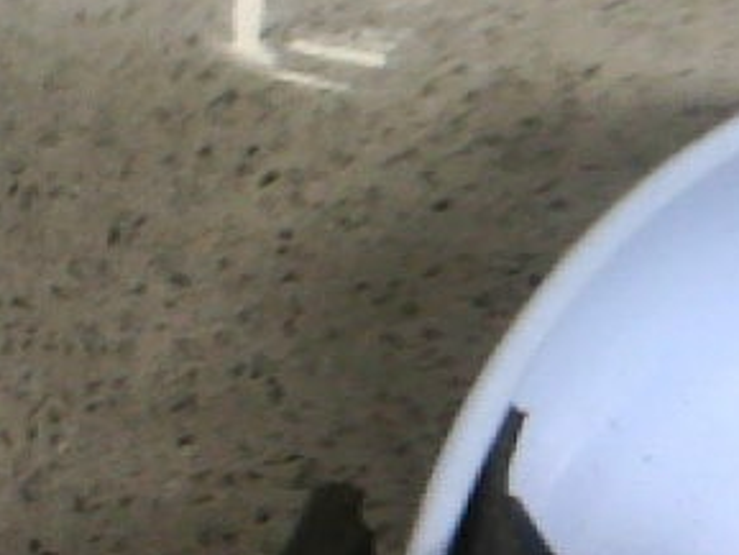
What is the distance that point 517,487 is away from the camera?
149 mm

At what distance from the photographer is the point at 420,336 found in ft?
0.570

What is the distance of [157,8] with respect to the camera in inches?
6.81

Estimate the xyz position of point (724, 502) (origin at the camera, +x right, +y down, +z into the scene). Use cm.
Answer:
(4.5, 2.9, 15.9)

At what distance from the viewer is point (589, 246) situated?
127mm

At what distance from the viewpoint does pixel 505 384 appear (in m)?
0.121

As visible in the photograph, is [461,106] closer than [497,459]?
No

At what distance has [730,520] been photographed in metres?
0.159

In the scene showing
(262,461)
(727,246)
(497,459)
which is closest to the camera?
(497,459)

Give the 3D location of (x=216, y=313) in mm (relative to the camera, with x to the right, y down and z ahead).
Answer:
(-20, 5, 167)

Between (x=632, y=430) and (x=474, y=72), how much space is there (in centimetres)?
6.0

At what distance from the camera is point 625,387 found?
0.150m

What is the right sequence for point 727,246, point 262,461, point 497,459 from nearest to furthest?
1. point 497,459
2. point 727,246
3. point 262,461

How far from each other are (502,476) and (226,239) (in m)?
0.065

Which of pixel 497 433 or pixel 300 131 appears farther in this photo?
pixel 300 131

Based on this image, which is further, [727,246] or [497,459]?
[727,246]

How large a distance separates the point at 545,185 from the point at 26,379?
0.077 m

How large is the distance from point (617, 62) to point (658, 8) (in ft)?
0.038

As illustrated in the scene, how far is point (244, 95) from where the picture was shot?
0.174m

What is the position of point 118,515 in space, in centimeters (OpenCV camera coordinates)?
(-3.1, 3.0, 16.0)

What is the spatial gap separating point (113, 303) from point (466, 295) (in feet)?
0.158

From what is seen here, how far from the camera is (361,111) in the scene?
0.178 meters
